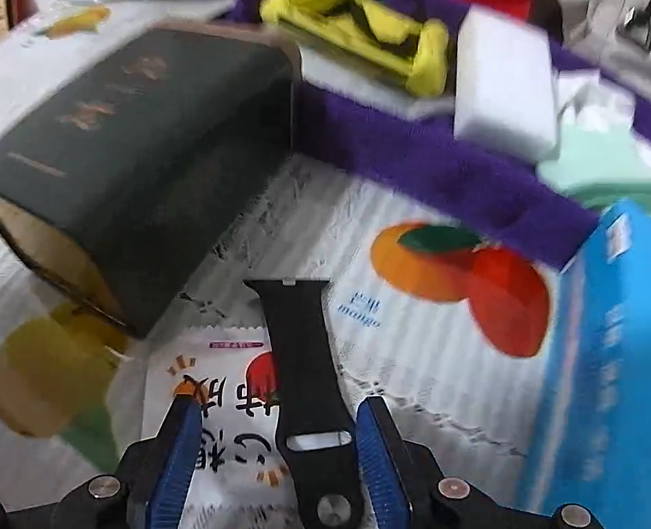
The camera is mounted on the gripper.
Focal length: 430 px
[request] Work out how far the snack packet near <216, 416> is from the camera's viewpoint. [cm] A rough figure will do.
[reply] Roughly 13 centimeters.
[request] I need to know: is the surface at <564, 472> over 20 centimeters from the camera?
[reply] No
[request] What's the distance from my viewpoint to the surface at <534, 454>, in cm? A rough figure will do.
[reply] I'd estimate 12 centimeters.
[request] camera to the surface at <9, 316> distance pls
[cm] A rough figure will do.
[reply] Roughly 14 centimeters from the viewpoint.
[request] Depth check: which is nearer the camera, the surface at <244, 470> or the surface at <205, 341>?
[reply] Should be the surface at <244, 470>.
